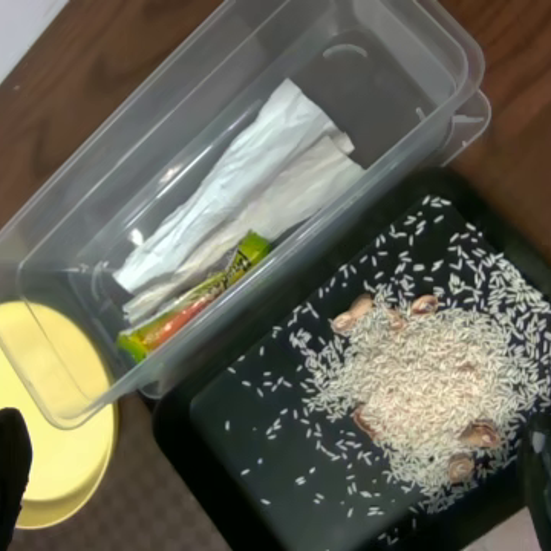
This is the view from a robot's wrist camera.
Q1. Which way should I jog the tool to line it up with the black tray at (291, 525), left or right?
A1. Horizontally, the black tray at (291, 525) is offset from the gripper to the right.

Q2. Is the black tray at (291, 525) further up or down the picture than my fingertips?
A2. The black tray at (291, 525) is further down in the picture.

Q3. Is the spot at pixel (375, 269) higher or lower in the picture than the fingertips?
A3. In the picture, the spot at pixel (375, 269) appears higher than the fingertips.

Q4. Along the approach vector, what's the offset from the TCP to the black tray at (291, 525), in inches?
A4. Measured along the approach axis, the fingertips are short of the black tray at (291, 525) by 7.0 inches.

